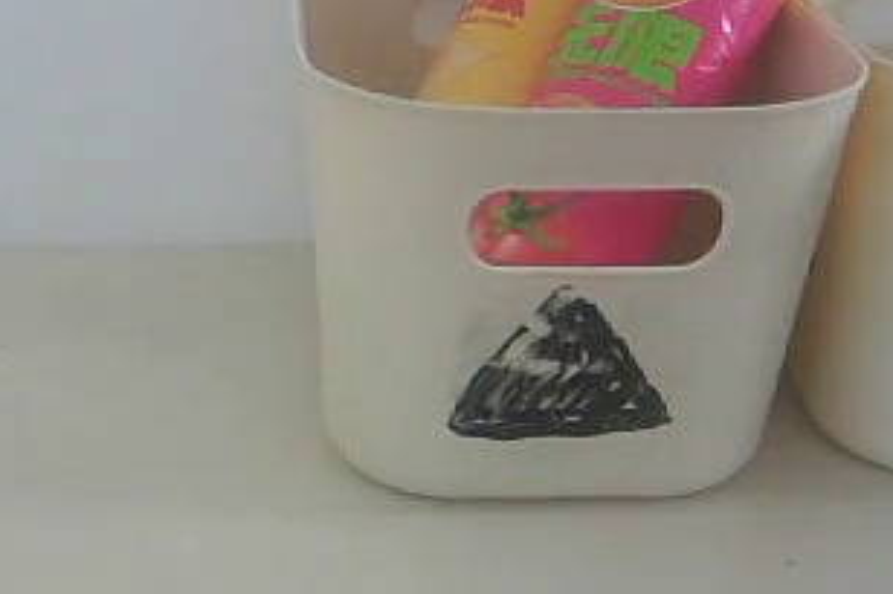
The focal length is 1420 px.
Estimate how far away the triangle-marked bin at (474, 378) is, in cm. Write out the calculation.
Physical size ≈ 15.6 cm
Edge pixels: (317, 212), (821, 212)
Apparent size = 821 - 317 = 504 px
Distance = focal length * physical size / apparent size = 1420 * 15.6 / 504 = 44.0 cm
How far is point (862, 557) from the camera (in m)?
0.474
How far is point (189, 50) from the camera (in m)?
0.636
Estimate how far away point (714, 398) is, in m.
0.470
